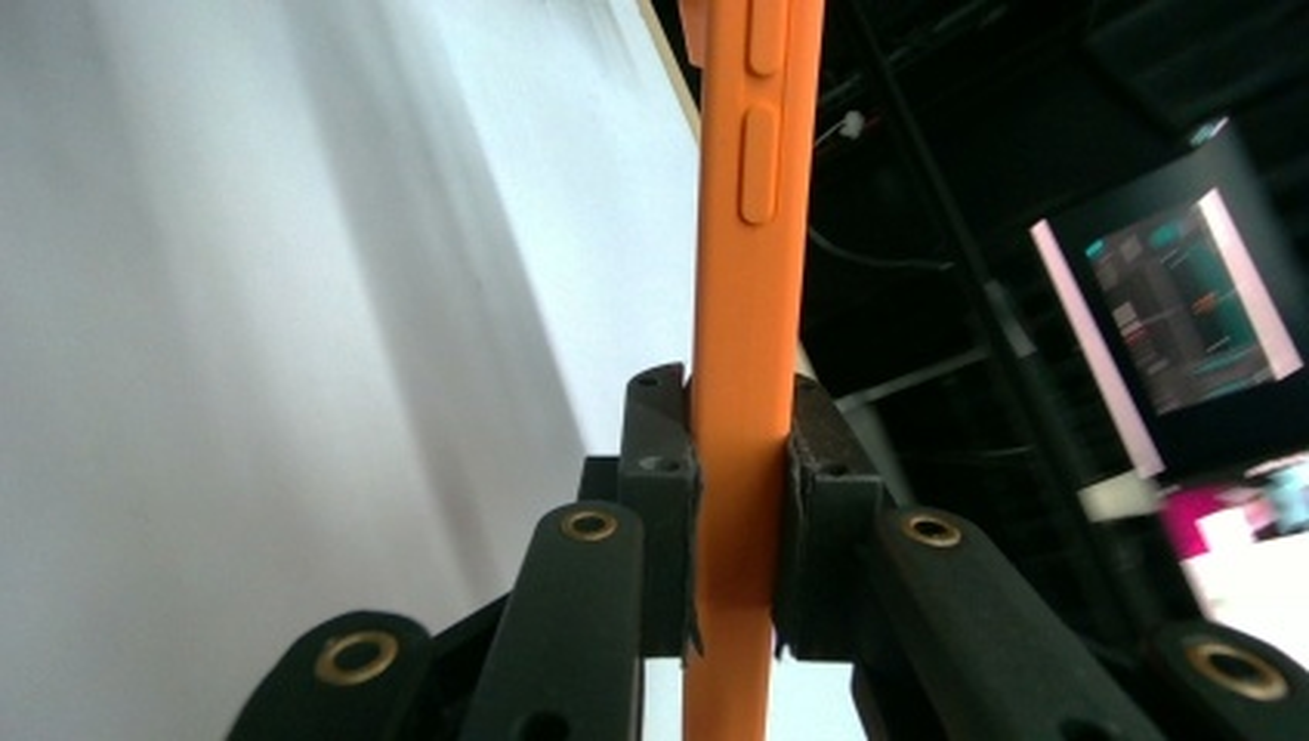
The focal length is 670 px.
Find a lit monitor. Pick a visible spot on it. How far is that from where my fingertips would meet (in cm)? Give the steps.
Where the fingertips would meet: pixel (707, 409), depth ≈ 11.2 cm
Lit monitor: pixel (1183, 319), depth ≈ 124.1 cm
Ahead = object depth - fingertip depth = 124.1 - 11.2 = 112.9 cm
Right of the fingertips ≈ 97.9 cm
Down from the fingertips ≈ -10.1 cm
Total distance = sqrt(ahead^2 + right^2 + down^2) = sqrt(112.9^2 + 97.9^2 + (-10.1)^2) = 149.8 cm
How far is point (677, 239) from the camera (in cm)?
35.0
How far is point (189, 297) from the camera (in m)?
0.14
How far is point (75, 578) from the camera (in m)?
0.10
